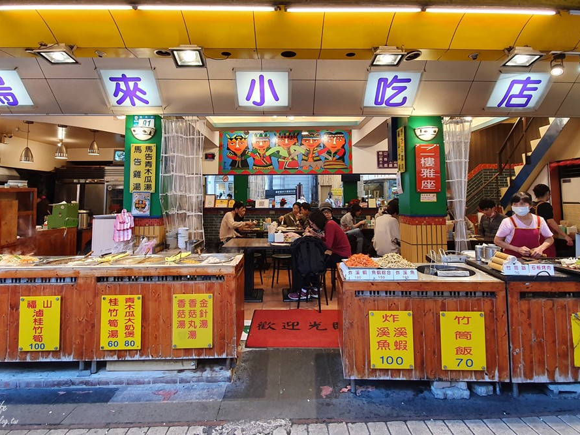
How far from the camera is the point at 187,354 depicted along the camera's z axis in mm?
2830

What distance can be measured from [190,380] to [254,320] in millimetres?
1433

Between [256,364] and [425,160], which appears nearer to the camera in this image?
[256,364]

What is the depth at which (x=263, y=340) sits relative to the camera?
3.59 meters

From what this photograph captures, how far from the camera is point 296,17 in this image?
10.5 ft

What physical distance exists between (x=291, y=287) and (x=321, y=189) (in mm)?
5593

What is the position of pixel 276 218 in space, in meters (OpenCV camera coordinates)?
(-0.44, 0.04, 9.20)

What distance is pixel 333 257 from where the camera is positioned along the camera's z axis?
17.1 ft

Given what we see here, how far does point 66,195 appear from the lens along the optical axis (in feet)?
29.1

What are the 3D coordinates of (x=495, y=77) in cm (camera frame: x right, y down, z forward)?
(282, -192, 411)

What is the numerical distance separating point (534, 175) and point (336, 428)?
809cm

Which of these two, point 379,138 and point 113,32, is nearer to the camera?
point 113,32

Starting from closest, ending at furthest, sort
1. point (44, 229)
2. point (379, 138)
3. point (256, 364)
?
point (256, 364)
point (44, 229)
point (379, 138)

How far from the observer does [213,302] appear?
2.86 metres

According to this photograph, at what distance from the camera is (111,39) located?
336cm

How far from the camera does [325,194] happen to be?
1014cm

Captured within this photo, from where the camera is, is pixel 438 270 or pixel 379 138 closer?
pixel 438 270

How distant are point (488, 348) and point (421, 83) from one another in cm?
331

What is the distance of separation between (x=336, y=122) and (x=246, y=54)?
5486 millimetres

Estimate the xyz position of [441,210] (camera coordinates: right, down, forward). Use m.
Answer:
(2.56, -0.12, 5.04)

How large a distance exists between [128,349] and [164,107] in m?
3.21

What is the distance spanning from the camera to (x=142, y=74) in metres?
3.89

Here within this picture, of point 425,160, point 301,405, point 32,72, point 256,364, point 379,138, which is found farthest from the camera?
point 379,138
